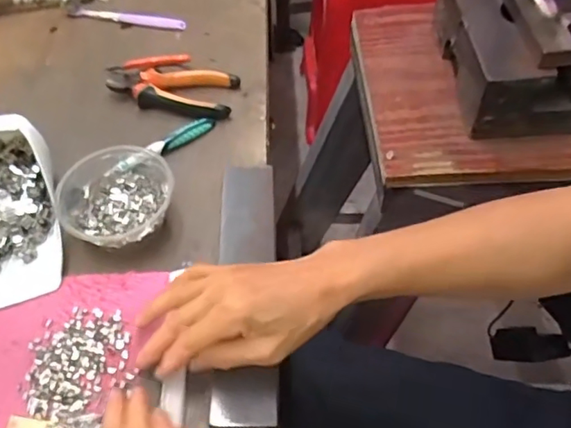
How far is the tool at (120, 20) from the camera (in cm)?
75.0
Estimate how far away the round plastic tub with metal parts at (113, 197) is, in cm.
51.2
